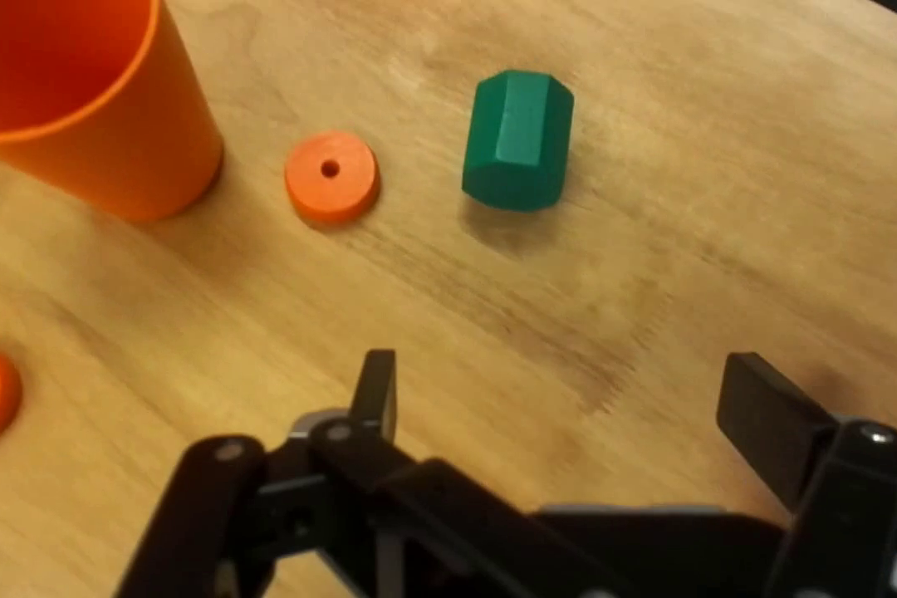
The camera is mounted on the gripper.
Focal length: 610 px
In a mirrored copy of this image, which would be further right, the faceted green block at (524, 102) or the holed orange-red disc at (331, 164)? The holed orange-red disc.
Would moving the holed orange-red disc leftward in the camera view bring it horizontally closer to the faceted green block at (524, 102)? No.
